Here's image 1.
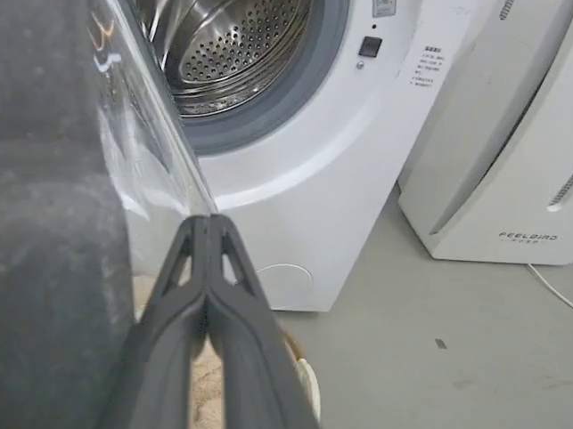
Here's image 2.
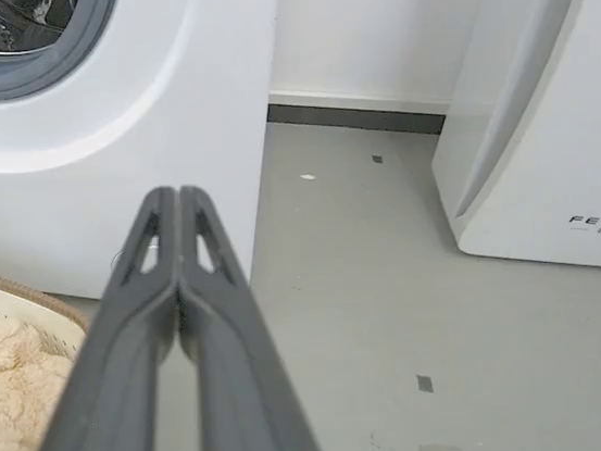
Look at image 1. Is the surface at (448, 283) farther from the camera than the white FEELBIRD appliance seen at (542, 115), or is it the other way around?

surface at (448, 283)

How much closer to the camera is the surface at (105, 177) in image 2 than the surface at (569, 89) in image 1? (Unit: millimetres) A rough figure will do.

239

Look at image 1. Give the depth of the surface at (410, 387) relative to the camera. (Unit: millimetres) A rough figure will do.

759

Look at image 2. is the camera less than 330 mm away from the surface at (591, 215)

no

